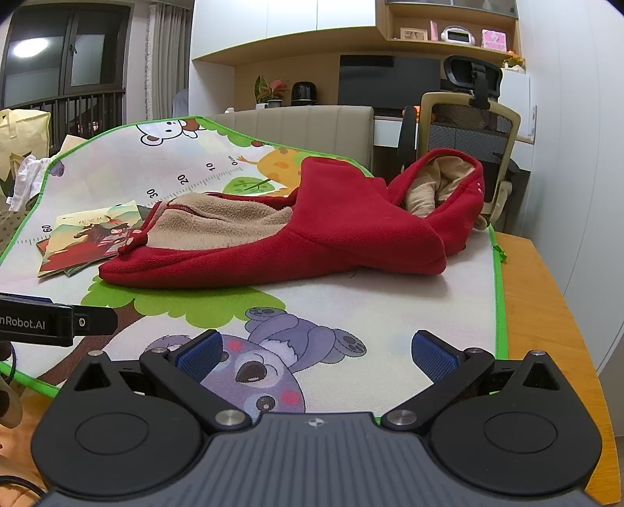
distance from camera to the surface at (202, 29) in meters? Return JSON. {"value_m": 1.61}
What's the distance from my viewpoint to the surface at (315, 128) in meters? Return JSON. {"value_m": 1.56}
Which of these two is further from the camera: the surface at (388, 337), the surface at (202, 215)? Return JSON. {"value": "surface at (202, 215)"}
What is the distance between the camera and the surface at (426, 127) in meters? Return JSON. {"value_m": 1.04}
